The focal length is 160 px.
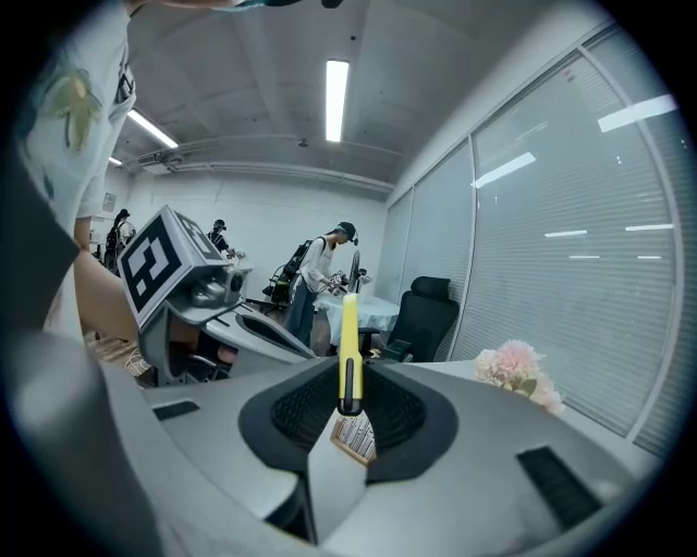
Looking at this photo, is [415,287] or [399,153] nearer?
[415,287]

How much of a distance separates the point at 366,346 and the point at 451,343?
661 millimetres

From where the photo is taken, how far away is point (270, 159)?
9.493 feet

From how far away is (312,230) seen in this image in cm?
323.6

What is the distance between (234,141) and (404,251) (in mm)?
4068

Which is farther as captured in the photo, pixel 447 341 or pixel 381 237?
pixel 381 237

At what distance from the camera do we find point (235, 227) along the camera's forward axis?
310.8cm

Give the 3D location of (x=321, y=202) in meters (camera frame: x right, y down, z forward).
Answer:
(-0.562, -1.496, 3.224)

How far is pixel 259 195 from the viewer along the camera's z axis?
3.11m

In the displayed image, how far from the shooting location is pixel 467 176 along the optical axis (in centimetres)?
102.2

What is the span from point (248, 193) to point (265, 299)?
2.39 m

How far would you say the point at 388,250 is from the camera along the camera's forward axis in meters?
2.78

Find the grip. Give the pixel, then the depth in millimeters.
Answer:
[349, 347], 121 millimeters

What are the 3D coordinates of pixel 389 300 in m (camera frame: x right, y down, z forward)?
(0.597, 0.385, 2.368)

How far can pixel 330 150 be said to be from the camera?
8.922 feet

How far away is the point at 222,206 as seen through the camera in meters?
3.05

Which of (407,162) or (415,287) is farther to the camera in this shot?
(407,162)

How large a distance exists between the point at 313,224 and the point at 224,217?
82.07 inches
